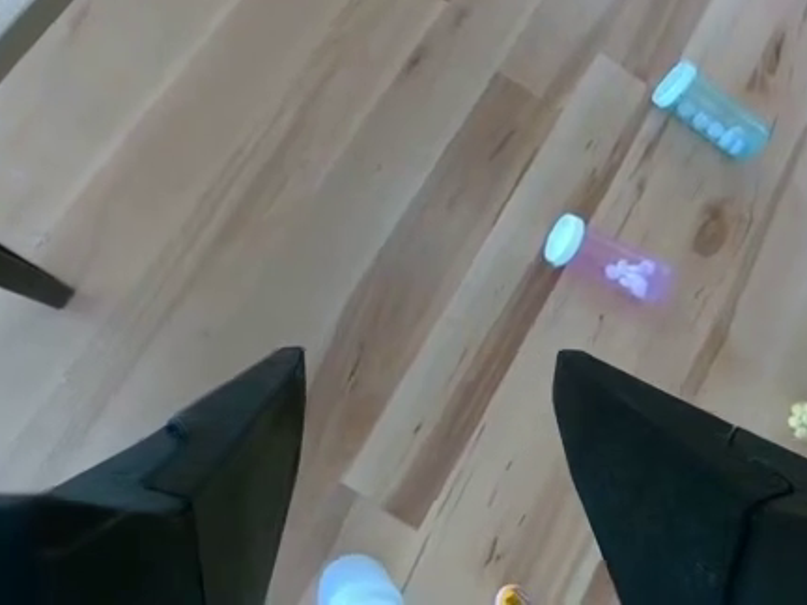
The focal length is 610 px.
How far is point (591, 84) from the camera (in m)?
0.35
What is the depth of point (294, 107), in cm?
31.5
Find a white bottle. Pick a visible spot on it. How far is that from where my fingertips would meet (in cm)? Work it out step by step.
Where the fingertips would meet: pixel (443, 380), depth ~ 11.0 cm
White bottle: pixel (348, 577), depth ~ 27.1 cm
Ahead = object depth - fingertip depth = 27.1 - 11.0 = 16.1 cm
Right of the fingertips ~ -2.8 cm
Down from the fingertips ~ 11.7 cm
Straight-line distance = sqrt(ahead**2 + right**2 + down**2) = sqrt(16.1**2 + (-2.8)**2 + 11.7**2) = 20.1 cm
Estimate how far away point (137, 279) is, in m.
0.29
